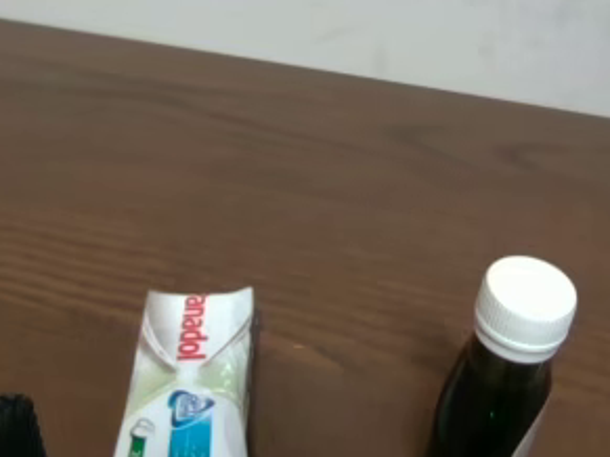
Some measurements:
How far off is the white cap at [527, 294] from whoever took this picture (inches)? 8.4 inches.
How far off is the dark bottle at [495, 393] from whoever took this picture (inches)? 8.7 inches.
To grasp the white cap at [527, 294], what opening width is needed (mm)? 28 millimetres.
